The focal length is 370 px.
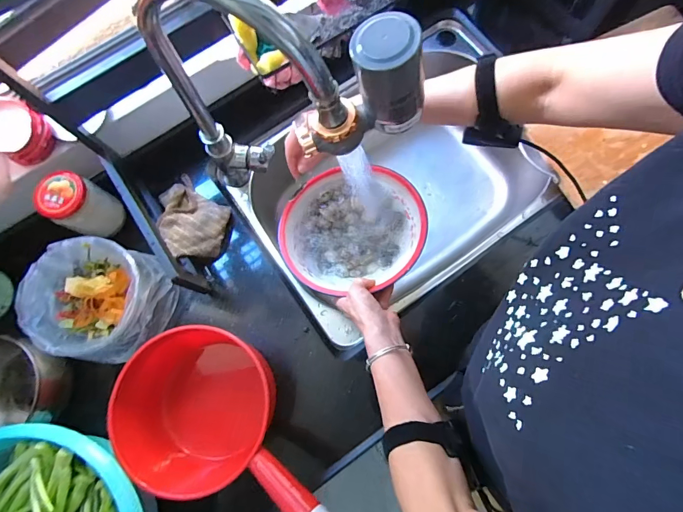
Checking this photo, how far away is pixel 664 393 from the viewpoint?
0.169 metres

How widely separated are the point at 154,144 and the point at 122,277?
22.4 centimetres

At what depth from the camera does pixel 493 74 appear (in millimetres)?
410

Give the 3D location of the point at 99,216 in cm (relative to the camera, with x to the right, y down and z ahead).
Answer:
(-39.3, -6.4, 60.9)

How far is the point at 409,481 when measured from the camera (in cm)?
33.4

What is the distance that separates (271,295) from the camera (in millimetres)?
616

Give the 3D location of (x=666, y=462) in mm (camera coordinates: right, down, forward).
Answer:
(135, 86, 155)

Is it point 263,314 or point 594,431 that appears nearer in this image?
point 594,431

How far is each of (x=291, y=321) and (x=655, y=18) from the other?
867 millimetres

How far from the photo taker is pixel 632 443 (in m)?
0.170

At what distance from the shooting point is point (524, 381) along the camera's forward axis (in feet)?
0.824

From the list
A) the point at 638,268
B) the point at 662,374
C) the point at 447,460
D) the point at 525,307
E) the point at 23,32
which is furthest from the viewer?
the point at 23,32

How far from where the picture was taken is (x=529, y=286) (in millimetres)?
322

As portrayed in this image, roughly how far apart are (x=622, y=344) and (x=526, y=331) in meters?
0.088

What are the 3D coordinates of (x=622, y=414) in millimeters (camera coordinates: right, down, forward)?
(136, 77, 181)

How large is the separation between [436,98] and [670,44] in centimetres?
20.8

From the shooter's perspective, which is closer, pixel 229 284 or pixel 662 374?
pixel 662 374

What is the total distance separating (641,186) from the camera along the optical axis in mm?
253

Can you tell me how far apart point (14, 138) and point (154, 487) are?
1.625 feet

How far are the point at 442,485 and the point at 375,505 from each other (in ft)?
4.533

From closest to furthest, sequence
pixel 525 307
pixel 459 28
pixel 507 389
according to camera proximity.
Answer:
1. pixel 507 389
2. pixel 525 307
3. pixel 459 28

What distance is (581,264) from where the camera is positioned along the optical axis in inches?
10.95

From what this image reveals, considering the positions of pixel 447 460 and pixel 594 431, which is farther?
pixel 447 460
